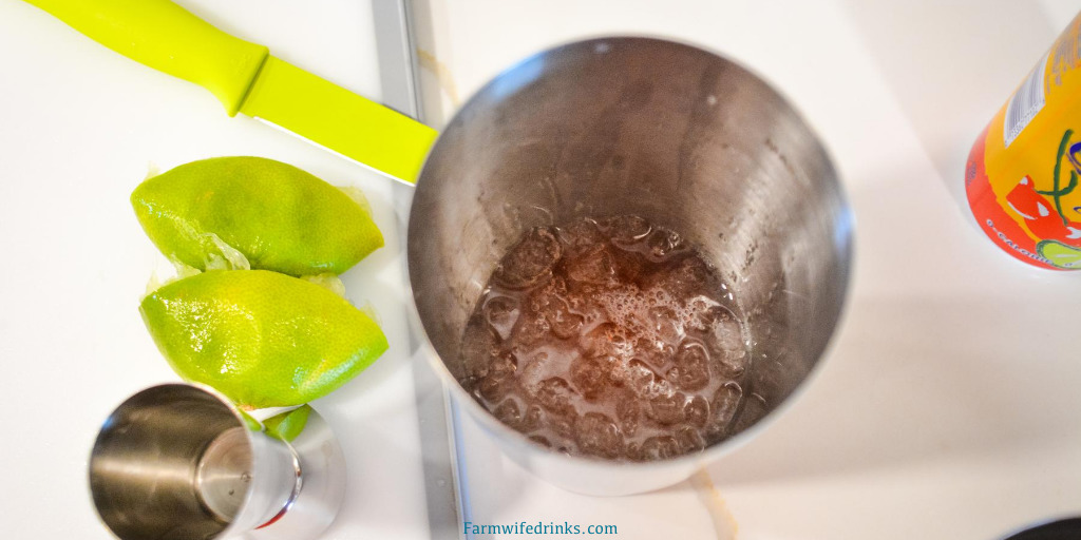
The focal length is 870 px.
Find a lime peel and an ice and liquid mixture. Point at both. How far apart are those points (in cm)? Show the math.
Lime peel: pixel (261, 334), depth ≈ 19.7 cm
Ice and liquid mixture: pixel (608, 342), depth ≈ 22.0 cm
Gap across the image ≈ 8.1 cm
Depth gap = 22.0 − 19.7 = 2.3 cm
Straight-line distance = √(gap across the image² + depth gap²) = √(8.1² + 2.3²) = 8.4 cm
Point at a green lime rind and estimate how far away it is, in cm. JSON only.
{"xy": [254, 217], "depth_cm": 21.2}
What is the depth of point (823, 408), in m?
0.222
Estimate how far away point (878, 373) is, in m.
0.225
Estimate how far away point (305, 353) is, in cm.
20.2
